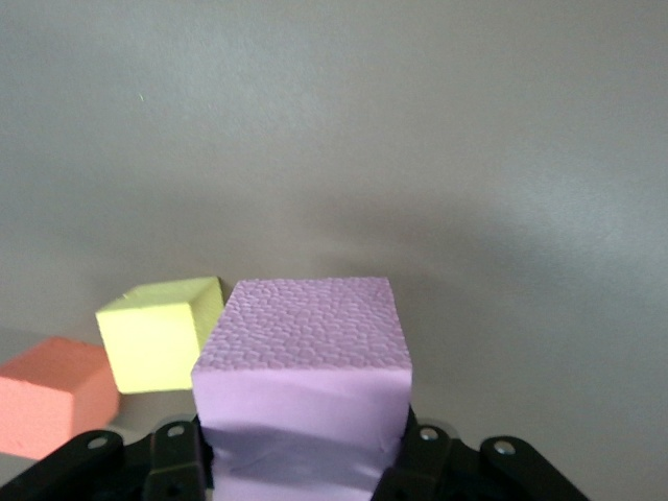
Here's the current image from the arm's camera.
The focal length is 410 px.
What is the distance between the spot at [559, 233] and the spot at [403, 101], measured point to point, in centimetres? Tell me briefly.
~14.8 cm

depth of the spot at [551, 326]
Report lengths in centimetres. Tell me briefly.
Maybe 31.0 cm.

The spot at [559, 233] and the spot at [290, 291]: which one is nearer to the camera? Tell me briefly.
The spot at [290, 291] is in front.

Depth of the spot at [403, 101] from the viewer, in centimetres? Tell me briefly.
Approximately 27.4 cm.

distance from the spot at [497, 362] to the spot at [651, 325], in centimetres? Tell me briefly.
I get 11.9 cm.

